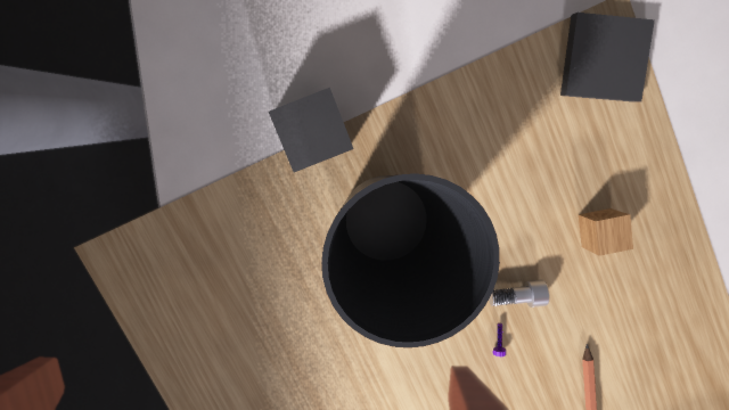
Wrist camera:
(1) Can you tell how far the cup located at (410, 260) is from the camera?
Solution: 35.4 centimeters.
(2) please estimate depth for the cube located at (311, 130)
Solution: 31.1 centimeters.
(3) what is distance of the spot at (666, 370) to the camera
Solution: 40.1 centimeters.
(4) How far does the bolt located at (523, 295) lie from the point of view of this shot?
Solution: 36.5 centimeters.
